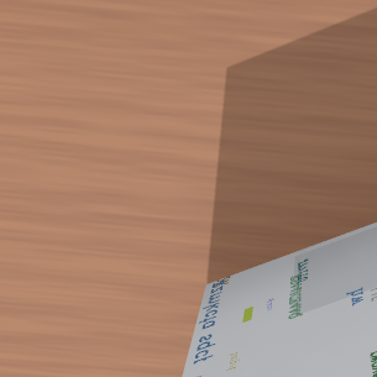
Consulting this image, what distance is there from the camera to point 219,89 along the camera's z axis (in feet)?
0.964

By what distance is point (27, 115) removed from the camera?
12.00 inches

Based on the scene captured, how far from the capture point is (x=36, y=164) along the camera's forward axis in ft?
1.017

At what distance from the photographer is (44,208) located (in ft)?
1.033

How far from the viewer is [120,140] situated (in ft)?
0.996

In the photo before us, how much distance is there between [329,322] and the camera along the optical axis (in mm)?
249

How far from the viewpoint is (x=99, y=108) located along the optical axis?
30.1 centimetres

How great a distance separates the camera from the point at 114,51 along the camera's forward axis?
294 mm

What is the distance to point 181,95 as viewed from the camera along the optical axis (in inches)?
11.65
